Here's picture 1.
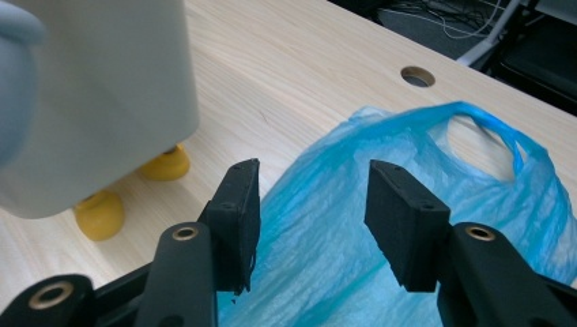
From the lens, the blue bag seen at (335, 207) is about 24.9 centimetres away.
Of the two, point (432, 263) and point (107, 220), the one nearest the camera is point (432, 263).
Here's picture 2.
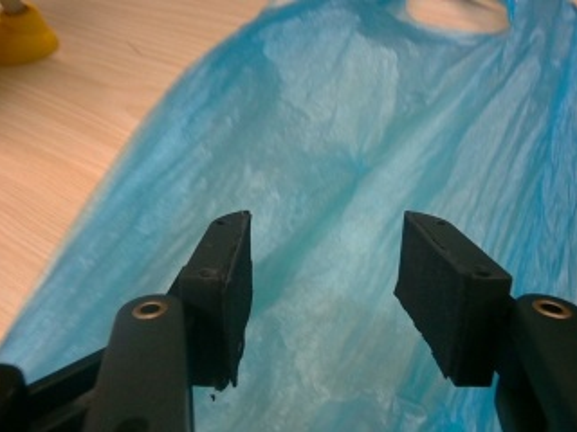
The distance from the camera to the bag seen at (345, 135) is 21.7 centimetres.
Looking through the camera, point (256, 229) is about 19.2 centimetres away.
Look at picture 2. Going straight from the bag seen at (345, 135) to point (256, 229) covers 7.4 centimetres.
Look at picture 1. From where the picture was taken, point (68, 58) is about 13.2 centimetres away.
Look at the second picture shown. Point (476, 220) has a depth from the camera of 19.6 centimetres.
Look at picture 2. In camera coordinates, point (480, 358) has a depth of 7.3 centimetres.
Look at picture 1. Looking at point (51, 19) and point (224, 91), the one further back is point (224, 91).
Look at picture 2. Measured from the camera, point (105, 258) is 19.1 centimetres away.
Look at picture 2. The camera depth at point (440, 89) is 22.1 centimetres.
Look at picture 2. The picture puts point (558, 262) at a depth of 18.3 centimetres.
